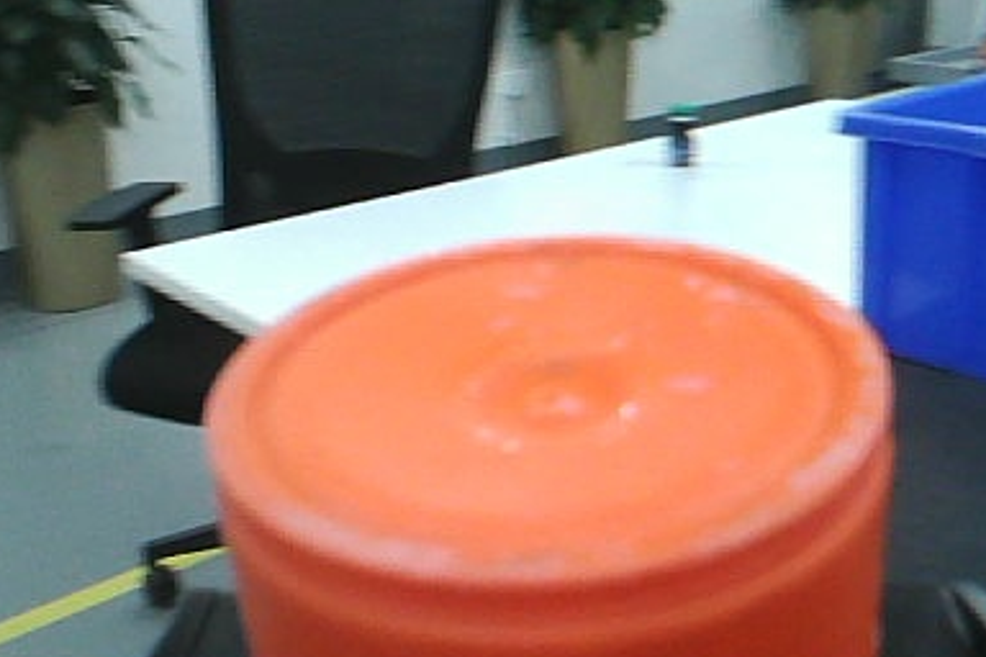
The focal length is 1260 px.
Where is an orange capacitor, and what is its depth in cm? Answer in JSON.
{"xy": [553, 601], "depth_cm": 7.0}
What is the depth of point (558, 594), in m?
0.070
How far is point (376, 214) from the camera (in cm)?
161.6
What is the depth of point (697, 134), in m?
1.957
